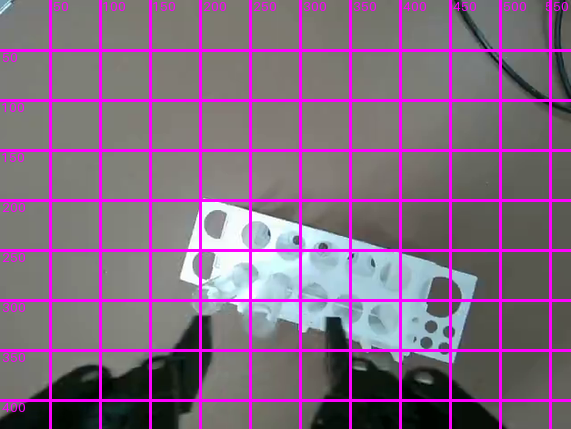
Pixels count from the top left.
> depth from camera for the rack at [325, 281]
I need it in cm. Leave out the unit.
26.9
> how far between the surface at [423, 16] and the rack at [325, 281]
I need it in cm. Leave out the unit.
30.0
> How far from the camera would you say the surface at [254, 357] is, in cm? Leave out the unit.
37.0
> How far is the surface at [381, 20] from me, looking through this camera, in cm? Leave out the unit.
36.5
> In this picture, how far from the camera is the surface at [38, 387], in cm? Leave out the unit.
39.0
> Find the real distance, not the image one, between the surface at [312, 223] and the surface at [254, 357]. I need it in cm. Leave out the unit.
15.5
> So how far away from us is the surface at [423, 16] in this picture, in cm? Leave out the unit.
36.1
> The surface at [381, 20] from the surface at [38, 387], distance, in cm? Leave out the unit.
55.5
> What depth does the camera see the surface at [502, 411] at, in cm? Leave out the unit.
34.7
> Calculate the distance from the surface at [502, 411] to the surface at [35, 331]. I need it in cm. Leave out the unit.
51.2
